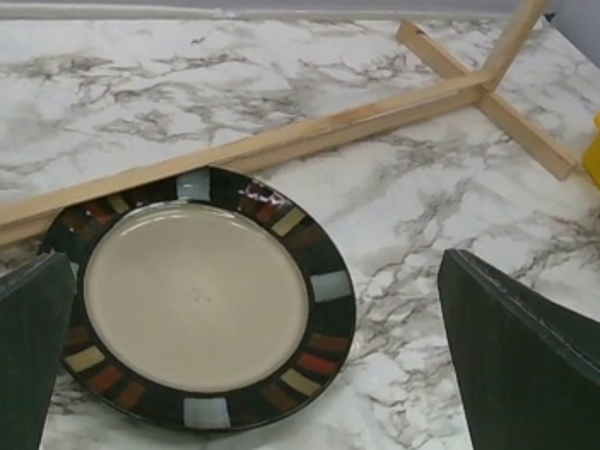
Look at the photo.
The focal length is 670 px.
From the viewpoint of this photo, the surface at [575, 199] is 70.2 centimeters away.
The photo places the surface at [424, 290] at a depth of 55.7 centimeters.
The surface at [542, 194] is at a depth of 69.2 centimeters.
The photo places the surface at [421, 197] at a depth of 63.4 centimeters.
